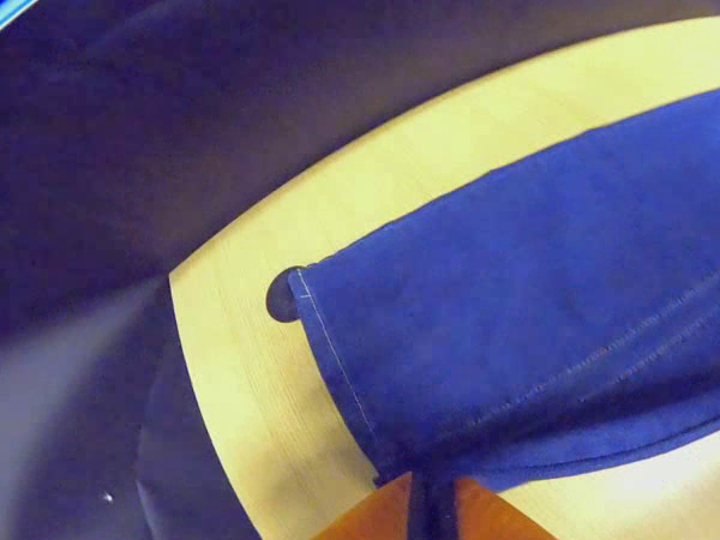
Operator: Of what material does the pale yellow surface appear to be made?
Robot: Wood, or a wood-effect material
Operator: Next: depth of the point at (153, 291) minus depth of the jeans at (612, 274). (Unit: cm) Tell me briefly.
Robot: Just about 20.6cm.
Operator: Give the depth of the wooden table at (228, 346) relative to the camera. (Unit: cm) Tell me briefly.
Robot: The wooden table at (228, 346) sits about 34.2cm away.
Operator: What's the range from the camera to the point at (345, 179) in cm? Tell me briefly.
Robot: Its depth is about 37.9cm.
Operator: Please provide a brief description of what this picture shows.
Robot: A blue garment with visible stitching lies on a pale, wood-grained surface surrounded by dark material, with two orange gripper tips at the bottom edge.
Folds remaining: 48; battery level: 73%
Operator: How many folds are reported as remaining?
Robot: There are 48 folds remaining.
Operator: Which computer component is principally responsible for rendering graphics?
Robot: The graphics processing unit (GPU)
